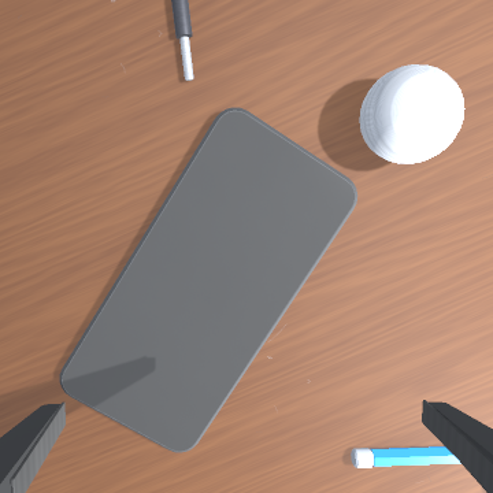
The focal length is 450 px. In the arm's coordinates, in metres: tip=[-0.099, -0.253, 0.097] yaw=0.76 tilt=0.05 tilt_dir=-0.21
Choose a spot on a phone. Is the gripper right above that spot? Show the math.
Phone: at (208, 281)
Spot straight below the gripper: (216, 292)
Offset right in the image ≈ -0.004 m
Offset up in the image ≈ 0.006 m
Image right, in the arm's axes = (cos(yaw), sin(yaw)) = (cos(0.76), sin(0.76)) = (0.725, 0.689)
Image up, in the arm's axes = (-sin(yaw), cos(yaw)) = (-0.689, 0.725)
Move = offset right · image right + offset up · image up = -0.004 · (0.725, 0.689) + 0.006 · (-0.689, 0.725) = (-0.007, 0.002) m
Goal = tip + move = (-0.099, -0.253) + (-0.007, 0.002) = (-0.106, -0.251) m
Length of the move = √((-0.007)² + 0.002²) = 0.007 m
Lined up (within 0.02 m)? 0.007 < 0.02, so yes
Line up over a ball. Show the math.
Ball: at (411, 114)
Spot straight below the gripper: (216, 292)
Offset right in the image ≈ 0.072 m
Offset up in the image ≈ 0.077 m
Image right, in the arm's axes = (cos(yaw), sin(yaw)) = (cos(0.76), sin(0.76)) = (0.725, 0.689)
Image up, in the arm's axes = (-sin(yaw), cos(yaw)) = (-0.689, 0.725)
Move = offset right · image right + offset up · image up = 0.072 · (0.725, 0.689) + 0.077 · (-0.689, 0.725) = (-0.001, 0.105) m
Goal = tip + move = (-0.099, -0.253) + (-0.001, 0.105) = (-0.100, -0.148) m
Length of the move = √((-0.001)² + 0.105²) = 0.105 m
Lined up to begin with (within 0.02 m)? 0.105 ≥ 0.02, so no
